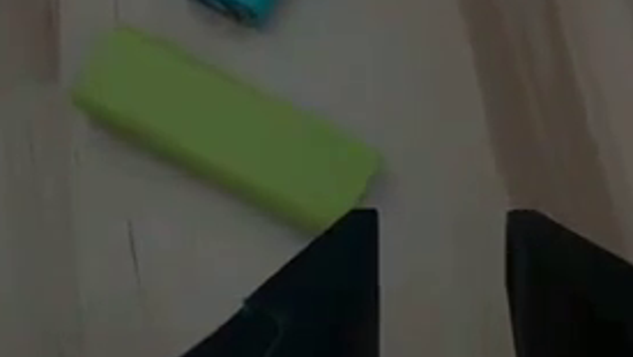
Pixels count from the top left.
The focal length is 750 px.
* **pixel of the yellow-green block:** column 224, row 125
